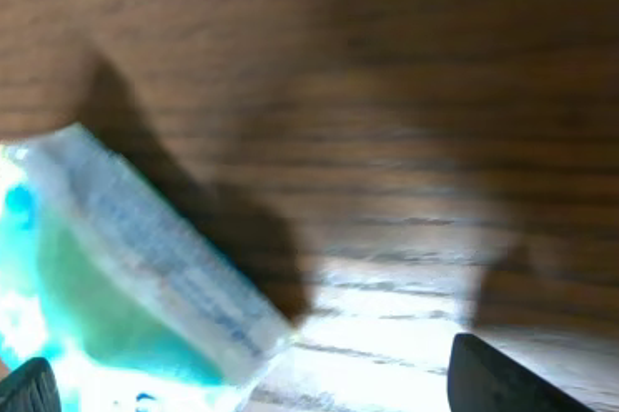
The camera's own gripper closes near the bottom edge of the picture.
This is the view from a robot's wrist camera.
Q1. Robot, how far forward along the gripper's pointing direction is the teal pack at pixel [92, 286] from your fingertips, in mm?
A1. 19 millimetres.

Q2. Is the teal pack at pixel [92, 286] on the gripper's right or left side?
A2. Left.

